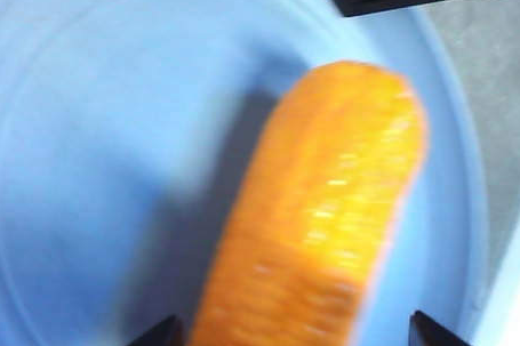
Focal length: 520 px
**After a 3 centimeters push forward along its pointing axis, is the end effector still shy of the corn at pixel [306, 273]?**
yep

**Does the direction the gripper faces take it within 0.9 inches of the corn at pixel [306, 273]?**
yep

